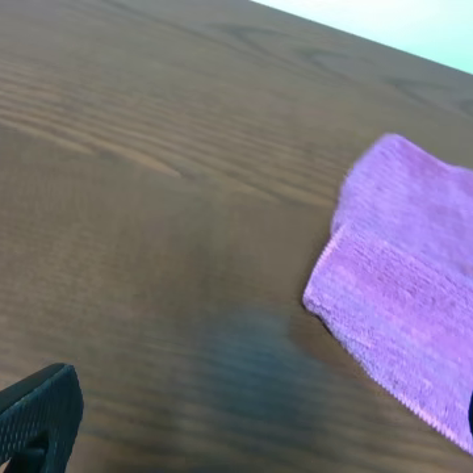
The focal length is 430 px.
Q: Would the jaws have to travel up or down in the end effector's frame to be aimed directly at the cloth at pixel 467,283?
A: Down.
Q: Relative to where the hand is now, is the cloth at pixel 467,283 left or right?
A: Right.
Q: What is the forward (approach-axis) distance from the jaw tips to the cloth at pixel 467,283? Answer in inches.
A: 7.9 in.
